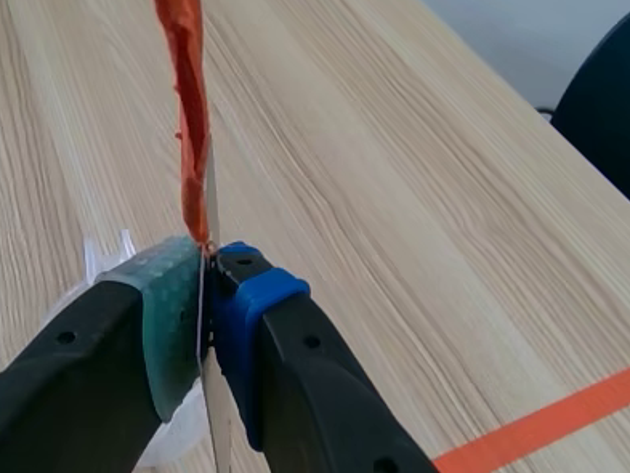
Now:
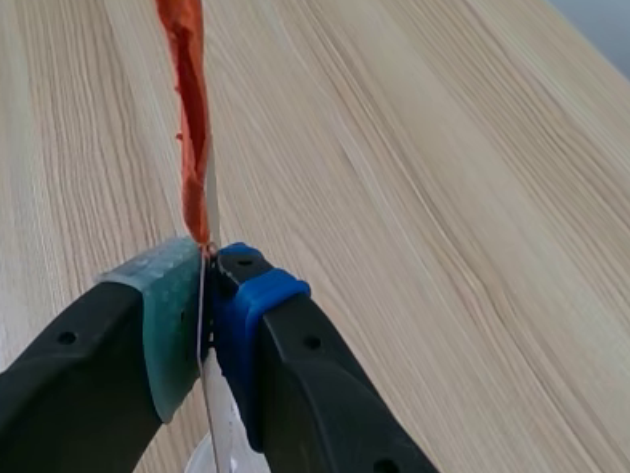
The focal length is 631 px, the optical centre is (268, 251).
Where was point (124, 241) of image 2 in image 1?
[17, 187]
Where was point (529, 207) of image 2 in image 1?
[372, 144]
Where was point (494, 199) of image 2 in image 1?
[342, 139]
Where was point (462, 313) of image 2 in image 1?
[309, 229]
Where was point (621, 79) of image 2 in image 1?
[456, 41]
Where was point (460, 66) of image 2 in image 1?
[320, 35]
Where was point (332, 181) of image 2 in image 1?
hidden
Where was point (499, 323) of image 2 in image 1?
[340, 235]
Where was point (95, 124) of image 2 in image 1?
out of view
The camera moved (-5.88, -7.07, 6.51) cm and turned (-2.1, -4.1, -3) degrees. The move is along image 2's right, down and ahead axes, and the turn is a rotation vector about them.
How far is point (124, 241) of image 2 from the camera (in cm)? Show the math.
In image 1: (17, 187)
Lens distortion: small
With the camera's turn undone = (17, 187) rotated by (2.1, 4.1, 3) degrees = (71, 154)
Disparity in y = 154 - 241 = -87 px
Pixels from centre = 154 - 251 = -97 px
Depth = (focal length * move down - pixels from centre * move ahead) / disparity = (631 * (-7.07) - (-97) * 6.51) / (-87) = (-4461.17 - (-631.47)) / (-87) = -3829.7 / (-87) = 44.0 cm
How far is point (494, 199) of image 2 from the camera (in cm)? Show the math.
In image 1: (342, 139)
Lens distortion: small
With the camera's turn undone = (342, 139) rotated by (2.1, 4.1, 3) degrees = (395, 119)
Disparity in x = 395 - 494 = -99 px
Pixels from centre = 395 - 268 = 127 px
Depth = (focal length * move right - pixels from centre * move ahead) / disparity = (631 * (-5.88) - 127 * 6.51) / (-99) = (-3710.28 - 826.77) / (-99) = -4537.05 / (-99) = 45.8 cm
